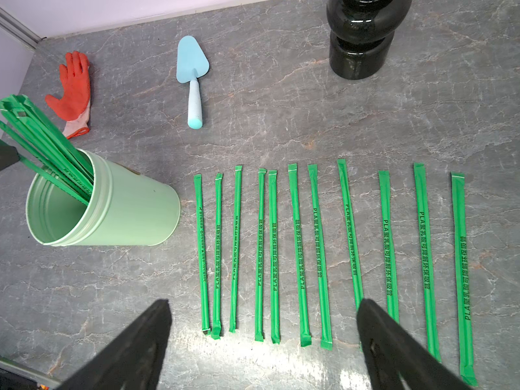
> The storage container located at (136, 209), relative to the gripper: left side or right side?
left
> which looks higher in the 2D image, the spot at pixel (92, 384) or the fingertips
the fingertips
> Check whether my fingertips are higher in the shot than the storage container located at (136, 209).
no
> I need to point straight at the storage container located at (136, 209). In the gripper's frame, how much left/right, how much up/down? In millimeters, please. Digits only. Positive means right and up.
[-176, -71]
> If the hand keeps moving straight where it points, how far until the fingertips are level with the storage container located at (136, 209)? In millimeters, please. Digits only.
197
